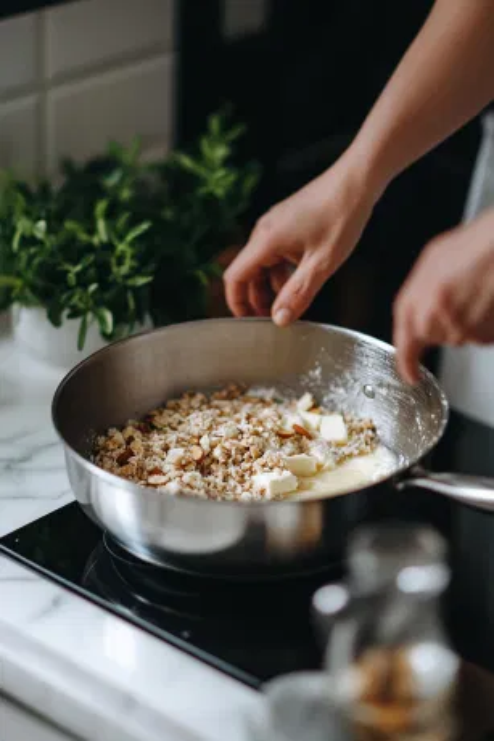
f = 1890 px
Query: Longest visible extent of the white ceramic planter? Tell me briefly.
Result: 0.11 metres, roughly.
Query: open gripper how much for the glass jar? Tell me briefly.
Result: Just about 0.06 metres.
